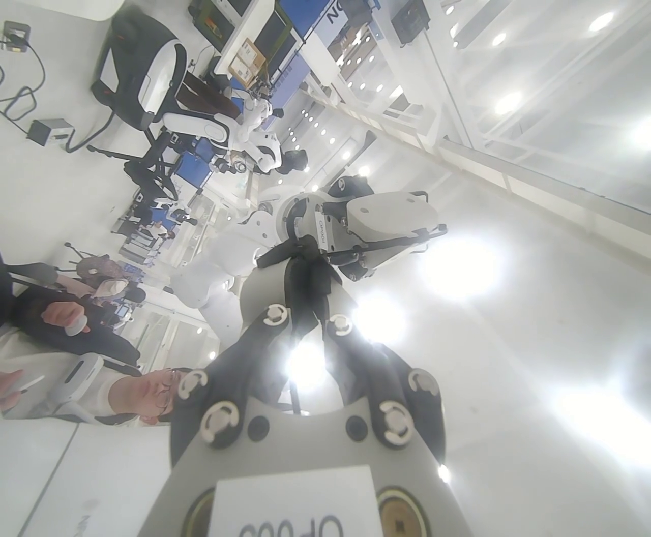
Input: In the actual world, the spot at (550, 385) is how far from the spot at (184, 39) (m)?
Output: 6.05
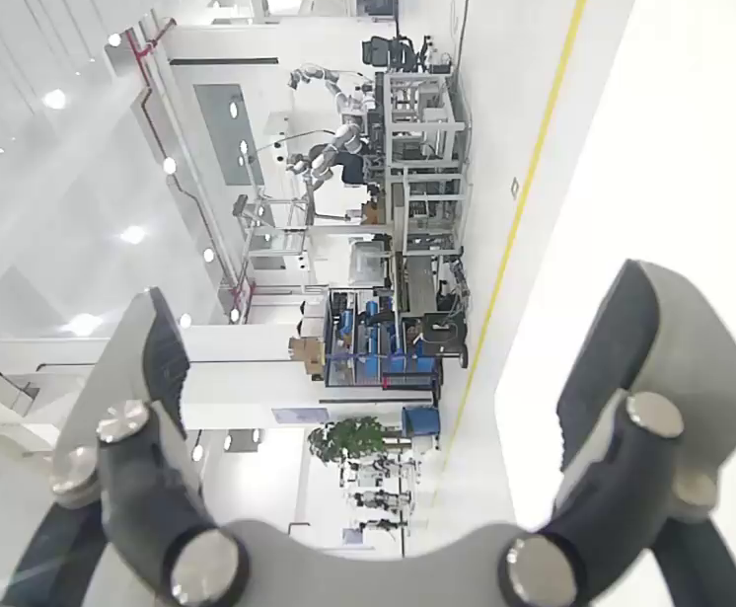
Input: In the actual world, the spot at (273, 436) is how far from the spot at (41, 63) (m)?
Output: 5.69
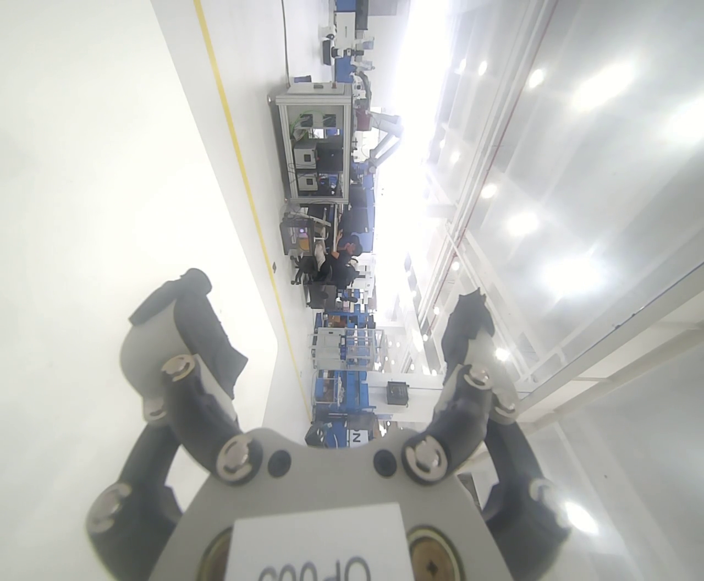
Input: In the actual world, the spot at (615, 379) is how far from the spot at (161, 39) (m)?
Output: 6.10
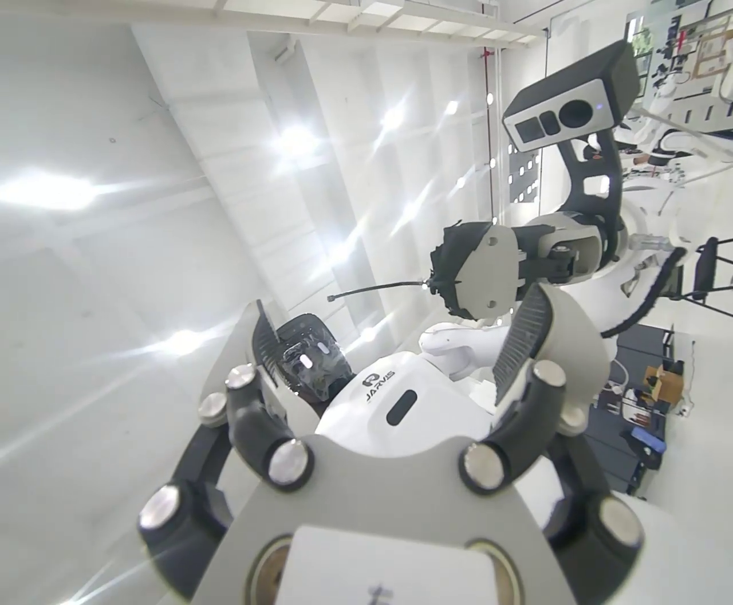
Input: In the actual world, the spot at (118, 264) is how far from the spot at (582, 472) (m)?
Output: 3.16
